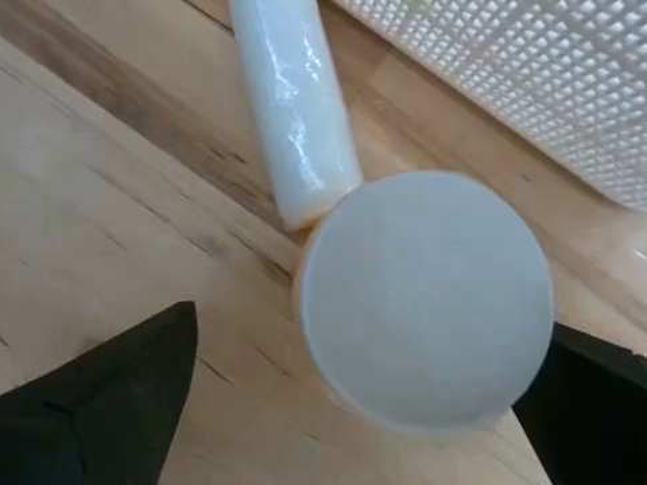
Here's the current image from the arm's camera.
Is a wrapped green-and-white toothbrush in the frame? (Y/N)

N.

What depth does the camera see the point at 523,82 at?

Roughly 122 mm from the viewpoint.

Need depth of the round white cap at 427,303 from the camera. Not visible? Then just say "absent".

75 mm from the camera.

